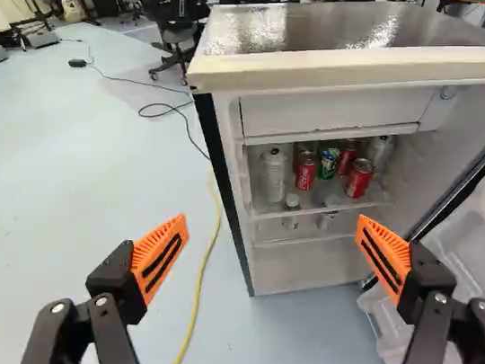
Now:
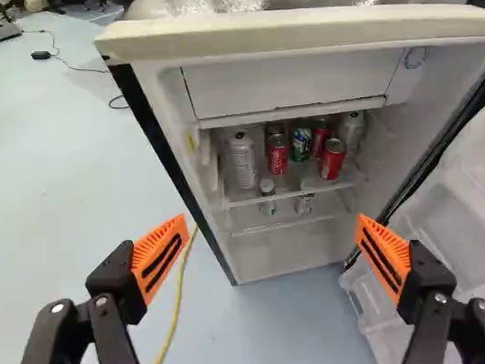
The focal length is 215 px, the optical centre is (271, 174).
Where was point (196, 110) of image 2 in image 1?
[244, 129]
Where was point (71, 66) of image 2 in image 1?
[105, 75]
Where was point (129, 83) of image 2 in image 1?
[207, 108]
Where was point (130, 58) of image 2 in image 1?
[212, 89]
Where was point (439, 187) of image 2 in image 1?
[473, 214]
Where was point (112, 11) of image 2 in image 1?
[145, 25]
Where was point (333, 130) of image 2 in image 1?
[362, 151]
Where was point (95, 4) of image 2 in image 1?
[129, 18]
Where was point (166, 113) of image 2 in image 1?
[229, 134]
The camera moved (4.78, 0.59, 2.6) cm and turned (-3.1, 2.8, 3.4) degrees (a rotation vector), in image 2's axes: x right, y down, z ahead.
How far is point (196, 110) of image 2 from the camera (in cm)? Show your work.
Match in image 1: (244, 129)
Lens distortion: small
Corrected for the turn = (244, 129) rotated by (3.1, -2.8, -3.4) degrees = (230, 118)
Disparity in x = 230 − 196 = 34 px
Pixels from centre = 230 − 271 = -41 px
Depth = (focal length × move right − pixels from centre × move ahead) ÷ disparity = (215 × 4.78 − (-41) × 2.6) ÷ 34 = (1027.7 − (-106.6)) ÷ 34 = 1134.3 ÷ 34 = 33.4 cm
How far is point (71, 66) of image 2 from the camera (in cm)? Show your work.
Match in image 1: (105, 75)
Lens distortion: too large to triangulate
Estimated depth ≈ 198.9 cm
